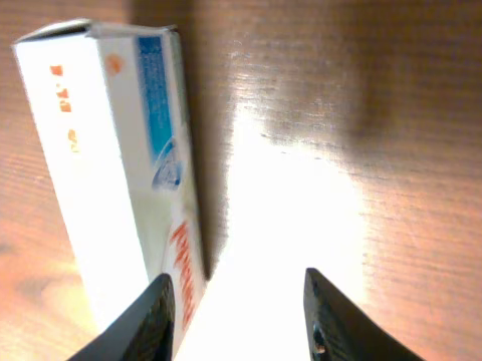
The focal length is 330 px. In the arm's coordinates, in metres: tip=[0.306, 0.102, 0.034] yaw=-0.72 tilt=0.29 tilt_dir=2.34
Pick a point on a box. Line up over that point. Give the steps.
Box: pixel (100, 69)
Spot straight below the gripper: (265, 216)
Error right in the picture ≈ -0.032 m
Error up in the picture ≈ 0.062 m
Picture right, in the arm's axes = (cos(yaw), sin(yaw)) = (cos(-0.72), sin(-0.72)) = (0.752, -0.659)
Picture up, in the arm's axes = (-sin(yaw), cos(yaw)) = (0.659, 0.752)
Move = error right × picture right + error up × picture up = -0.032 × (0.752, -0.659) + 0.062 × (0.659, 0.752) = (0.017, 0.068) m
Target = tip + move = (0.306, 0.102) + (0.017, 0.068) = (0.323, 0.170) m
Distance to move = √(0.017² + 0.068²) = 0.070 m
Lined up already (within 0.02 m)? 0.070 ≥ 0.02, so no
